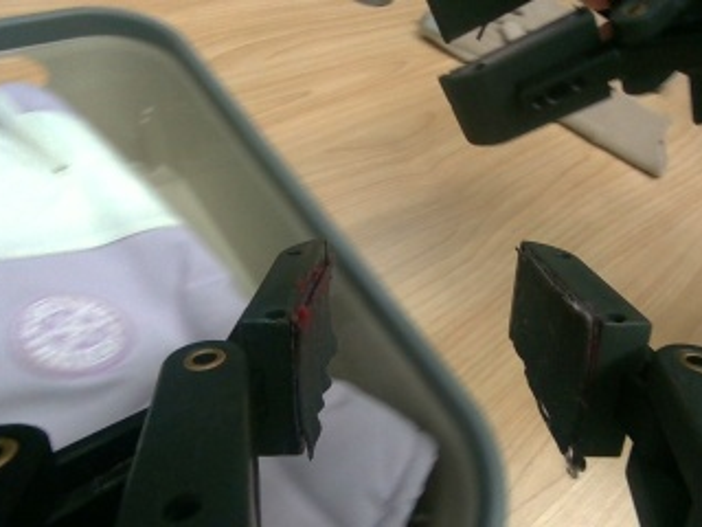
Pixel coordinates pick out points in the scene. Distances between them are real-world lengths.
distance from the spot at pixel (591, 176) to the spot at pixel (284, 391) is roughly 358 millimeters
The distance from the camera to the spot at pixel (685, 113) is 433 millimeters.
The spot at pixel (354, 308) sits 168 millimeters from the camera.
Between the spot at pixel (591, 176) and the spot at pixel (284, 391), the one that lies farther from the camera is the spot at pixel (591, 176).
